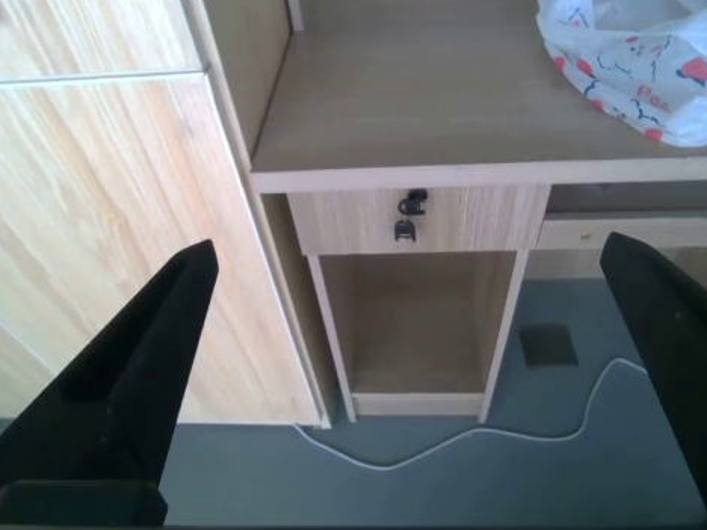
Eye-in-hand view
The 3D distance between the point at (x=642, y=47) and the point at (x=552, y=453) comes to 77.0 centimeters.
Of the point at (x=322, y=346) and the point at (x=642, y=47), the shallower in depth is the point at (x=642, y=47).
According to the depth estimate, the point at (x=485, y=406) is 94.2 centimeters from the camera.
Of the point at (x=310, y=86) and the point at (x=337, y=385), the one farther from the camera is the point at (x=337, y=385).
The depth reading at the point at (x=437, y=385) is 94.7 centimeters.
